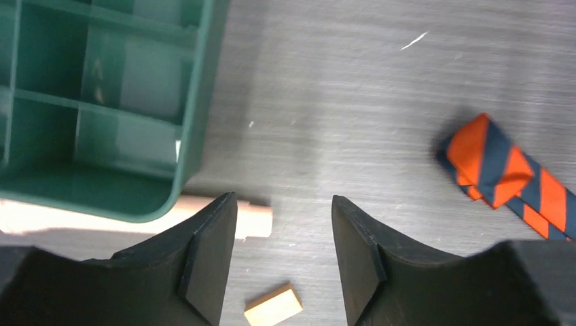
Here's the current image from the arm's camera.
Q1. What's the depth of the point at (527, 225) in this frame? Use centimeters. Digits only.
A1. 28.3

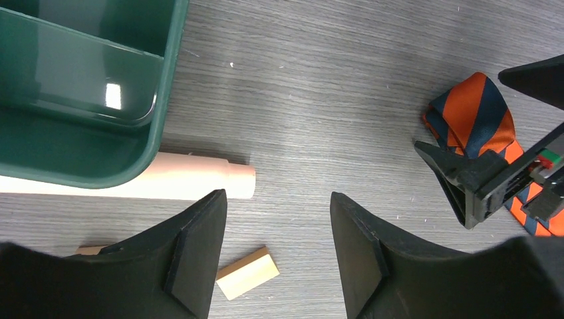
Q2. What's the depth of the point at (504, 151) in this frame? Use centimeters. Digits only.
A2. 27.9

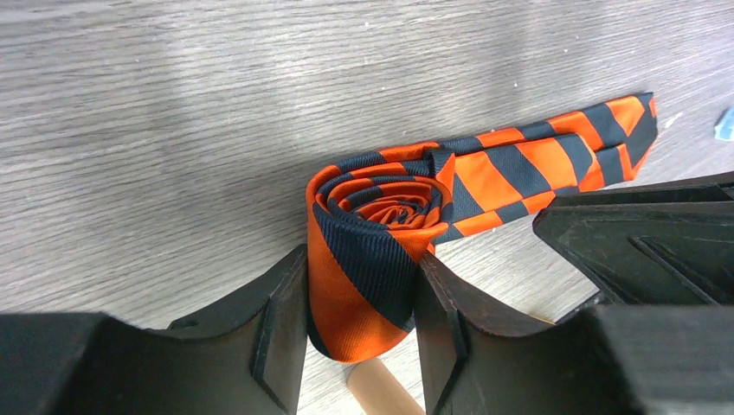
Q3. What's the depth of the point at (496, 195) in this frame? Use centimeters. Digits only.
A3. 20.8

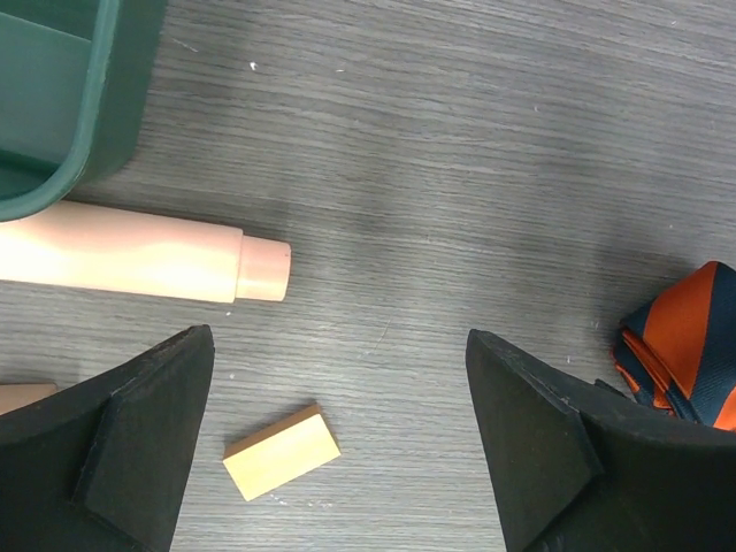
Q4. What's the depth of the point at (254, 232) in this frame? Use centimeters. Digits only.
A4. 21.9

